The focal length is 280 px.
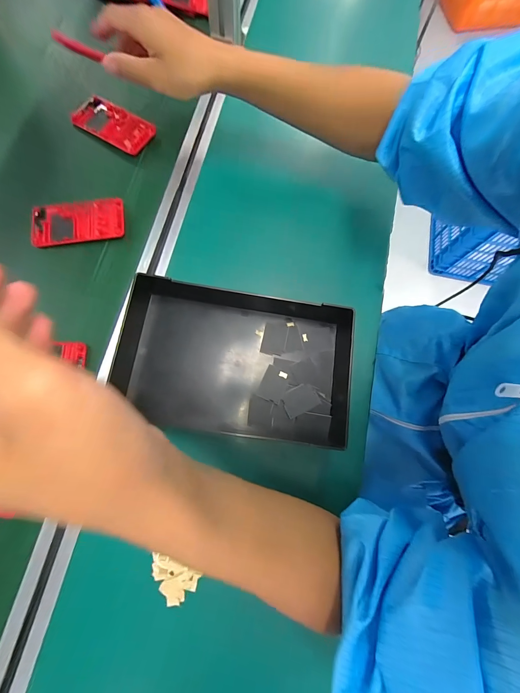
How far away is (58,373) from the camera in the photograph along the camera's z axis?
108 mm

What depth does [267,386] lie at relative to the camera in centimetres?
34.4

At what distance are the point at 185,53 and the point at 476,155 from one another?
0.329 meters

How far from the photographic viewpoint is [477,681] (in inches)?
6.01

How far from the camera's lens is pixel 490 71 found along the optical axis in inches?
9.17

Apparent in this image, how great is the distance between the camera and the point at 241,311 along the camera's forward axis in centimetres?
37.0

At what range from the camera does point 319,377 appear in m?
0.351

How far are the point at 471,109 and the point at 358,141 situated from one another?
155 millimetres

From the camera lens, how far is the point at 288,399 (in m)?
0.341

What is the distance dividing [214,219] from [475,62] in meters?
0.367

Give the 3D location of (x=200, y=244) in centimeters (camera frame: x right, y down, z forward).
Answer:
(-10.4, -17.9, 49.5)

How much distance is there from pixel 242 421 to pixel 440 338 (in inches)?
11.74

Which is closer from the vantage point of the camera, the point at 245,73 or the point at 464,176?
the point at 464,176

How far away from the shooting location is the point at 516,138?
0.218 m

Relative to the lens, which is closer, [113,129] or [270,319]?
[270,319]

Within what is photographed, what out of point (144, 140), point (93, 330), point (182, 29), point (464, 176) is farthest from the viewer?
point (93, 330)

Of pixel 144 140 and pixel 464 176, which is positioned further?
pixel 144 140

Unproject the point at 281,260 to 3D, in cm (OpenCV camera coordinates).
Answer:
(4.0, -15.6, 51.3)

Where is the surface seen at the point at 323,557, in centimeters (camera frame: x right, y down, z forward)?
(4.9, 16.3, 21.9)

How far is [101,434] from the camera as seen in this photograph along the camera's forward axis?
109 millimetres

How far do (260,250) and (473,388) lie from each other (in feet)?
1.267

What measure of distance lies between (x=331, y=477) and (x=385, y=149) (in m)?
0.400

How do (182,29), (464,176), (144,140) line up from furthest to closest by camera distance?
(144,140) > (182,29) > (464,176)
